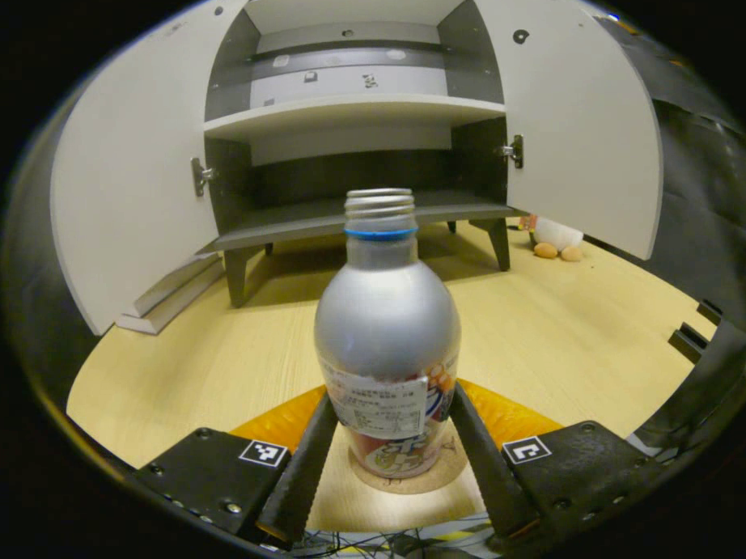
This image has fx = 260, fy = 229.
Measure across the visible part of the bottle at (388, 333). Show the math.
True span ≈ 5.5 cm
Opposite edges: (314, 333), (459, 333)
Span in the image = 459 - 314 = 145 px
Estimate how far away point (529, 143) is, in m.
0.275
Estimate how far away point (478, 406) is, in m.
0.105
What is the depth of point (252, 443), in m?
0.066
